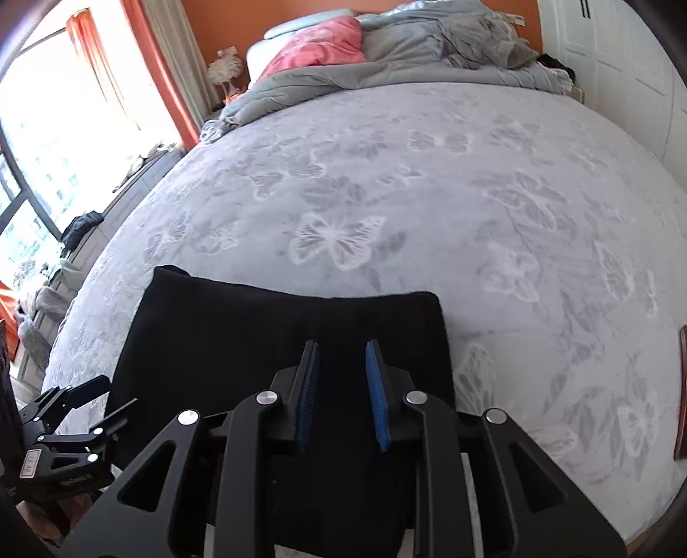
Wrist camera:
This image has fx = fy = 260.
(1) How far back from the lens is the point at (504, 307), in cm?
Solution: 19.8 centimetres
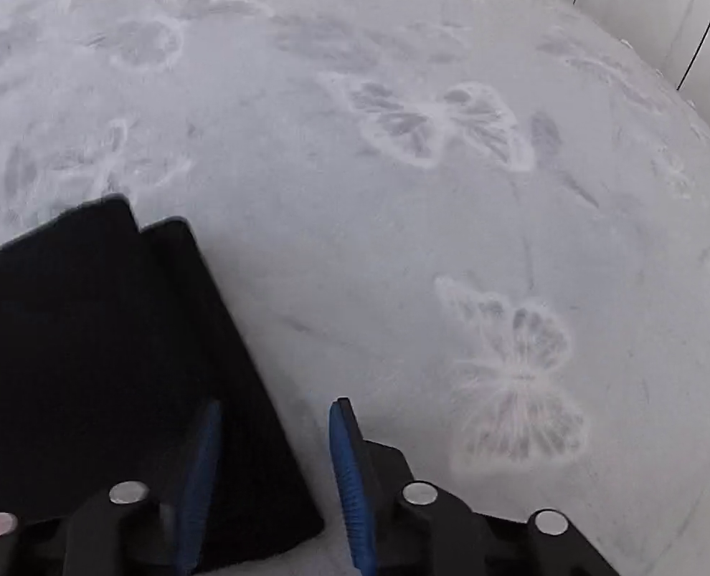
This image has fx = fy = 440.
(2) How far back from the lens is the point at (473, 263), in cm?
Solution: 16.5 centimetres
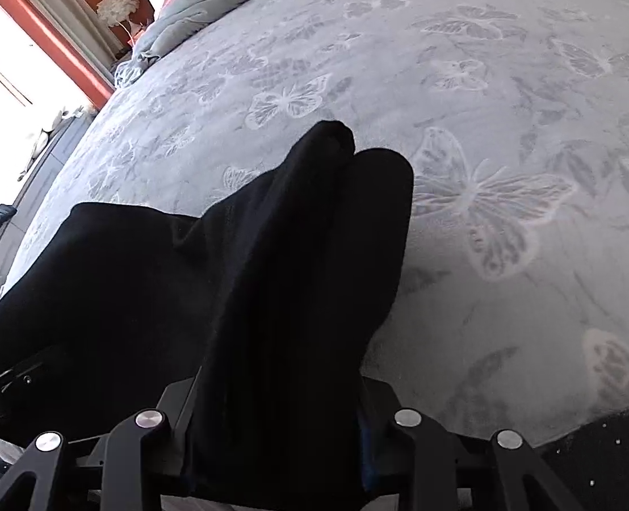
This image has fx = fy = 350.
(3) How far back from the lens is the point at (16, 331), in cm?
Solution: 15.5 centimetres
